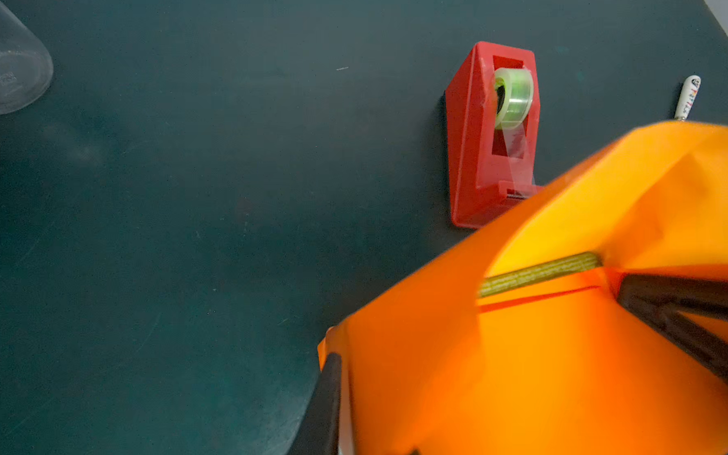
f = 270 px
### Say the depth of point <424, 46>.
32.5cm

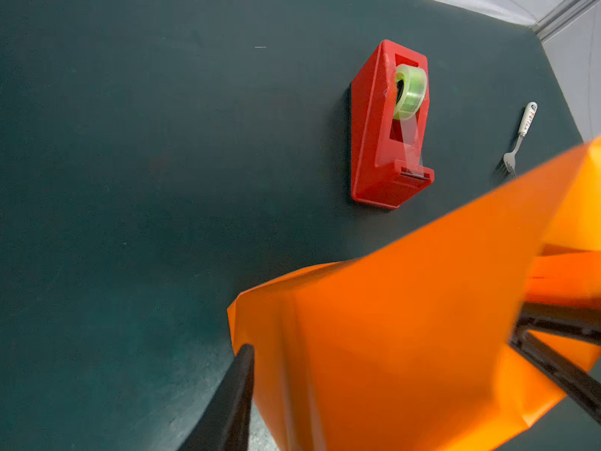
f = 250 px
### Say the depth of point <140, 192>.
21.0cm

